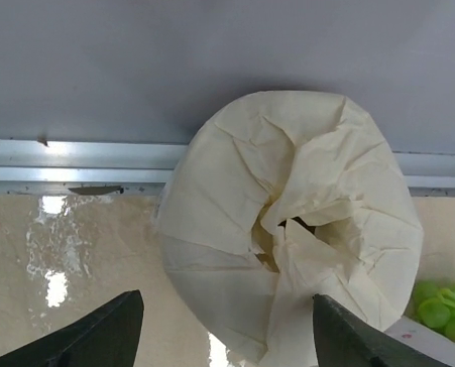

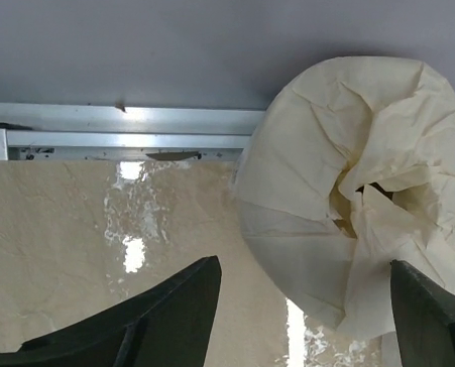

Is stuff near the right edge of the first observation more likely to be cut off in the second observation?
yes
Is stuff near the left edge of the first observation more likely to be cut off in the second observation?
no
